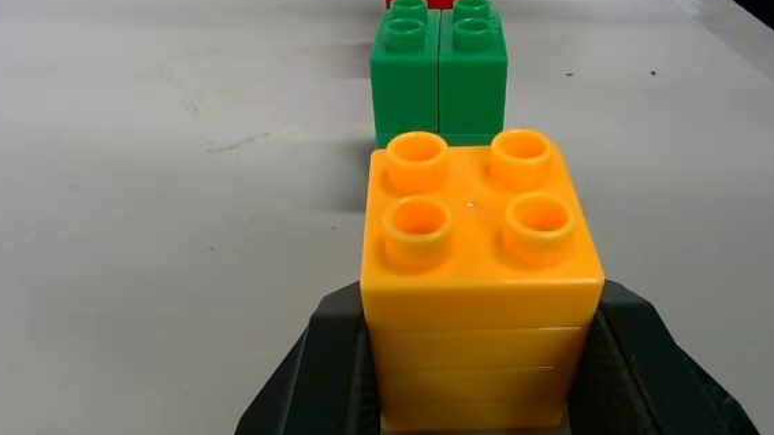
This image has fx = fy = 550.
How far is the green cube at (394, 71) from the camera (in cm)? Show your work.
Actual size ~ 1.5 cm
Opposite edges: (371, 71), (436, 72)
Size in the image = sqrt((436 - 371)**2 + (72 - 71)**2) = 65 px
Depth = focal length * actual size / size in the image = 550 * 1.5 / 65 = 12.7 cm
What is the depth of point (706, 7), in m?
0.245
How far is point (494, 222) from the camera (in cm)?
8.0
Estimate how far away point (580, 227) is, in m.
0.079
